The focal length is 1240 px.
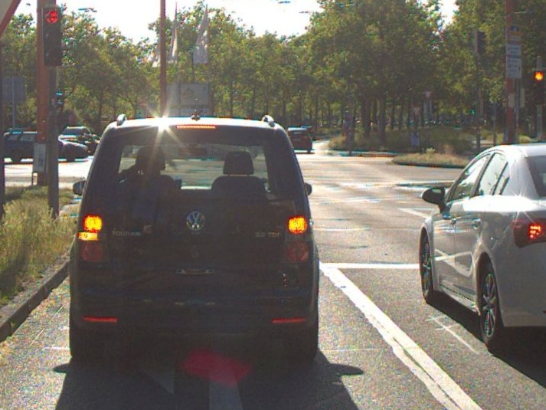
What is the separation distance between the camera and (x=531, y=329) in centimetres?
894

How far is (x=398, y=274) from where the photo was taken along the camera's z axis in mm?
14031

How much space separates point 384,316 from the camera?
1082 cm

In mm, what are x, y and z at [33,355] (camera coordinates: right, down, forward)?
(-1679, 1002, 8650)

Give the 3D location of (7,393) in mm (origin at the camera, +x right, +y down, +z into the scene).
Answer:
(-1617, 1090, 7511)

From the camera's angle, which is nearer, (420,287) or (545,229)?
(545,229)

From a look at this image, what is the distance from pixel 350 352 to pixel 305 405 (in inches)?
40.2

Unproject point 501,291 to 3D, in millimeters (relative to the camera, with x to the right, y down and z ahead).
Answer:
(1673, 601, 9259)

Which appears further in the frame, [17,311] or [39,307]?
[39,307]

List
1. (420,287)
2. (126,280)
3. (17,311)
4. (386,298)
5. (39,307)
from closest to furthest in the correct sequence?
(126,280), (17,311), (39,307), (386,298), (420,287)

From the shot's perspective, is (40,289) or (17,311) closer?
(17,311)

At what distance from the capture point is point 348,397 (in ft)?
24.9

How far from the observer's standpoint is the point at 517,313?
8.73 metres

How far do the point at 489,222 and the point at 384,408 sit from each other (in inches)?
99.2

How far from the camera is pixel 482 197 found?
392 inches

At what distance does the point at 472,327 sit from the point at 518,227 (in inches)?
66.9

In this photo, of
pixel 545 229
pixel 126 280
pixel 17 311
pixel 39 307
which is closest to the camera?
pixel 126 280

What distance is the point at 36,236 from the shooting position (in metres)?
13.7

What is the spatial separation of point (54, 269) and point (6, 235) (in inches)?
35.9

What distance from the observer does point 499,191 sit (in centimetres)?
958

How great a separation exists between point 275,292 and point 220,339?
4.01 ft

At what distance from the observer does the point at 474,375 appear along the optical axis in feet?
26.9

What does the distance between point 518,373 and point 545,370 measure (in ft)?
0.65
